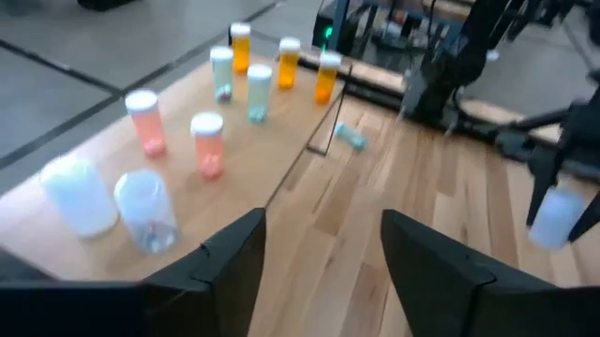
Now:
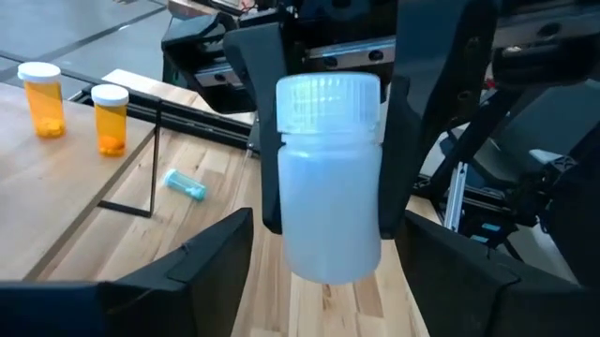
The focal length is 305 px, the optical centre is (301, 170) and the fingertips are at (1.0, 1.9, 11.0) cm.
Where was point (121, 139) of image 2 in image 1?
[329, 93]
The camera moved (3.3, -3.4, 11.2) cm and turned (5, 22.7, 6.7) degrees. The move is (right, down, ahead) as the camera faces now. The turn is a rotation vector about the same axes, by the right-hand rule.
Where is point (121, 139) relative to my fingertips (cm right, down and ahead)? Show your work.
In image 1: (329, 93)
Lens distortion: small
With the camera's turn undone = (329, 93) rotated by (-5, -22.7, -6.7) degrees = (198, 122)
Shift in x = 198 - 121 = 77 px
Pixels from centre = 198 - 301 = -103 px
Depth = (focal length * move right - pixels from centre * move ahead) / shift = (305 * 3.3 - (-103) * 11.2) / 77 = (1006.5 - (-1153.6)) / 77 = 2160.1 / 77 = 28.1 cm
Right of the camera ~ -16.8 cm
Down from the camera ~ -2.9 cm
Offset = (right, down, depth) - fingertips = (-16.8, -2.9, 28.1) - (1.0, 1.9, 11.0) = (-17.8, -4.8, 17.1) cm
Between the fingers? no
